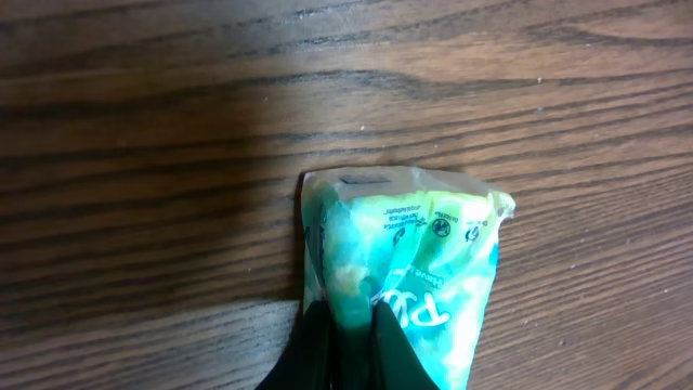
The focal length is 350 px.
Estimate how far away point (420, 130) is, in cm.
9.9
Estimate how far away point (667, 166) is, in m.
0.135
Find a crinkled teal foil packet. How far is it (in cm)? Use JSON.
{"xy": [403, 221], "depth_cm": 8.5}
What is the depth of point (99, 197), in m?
0.080
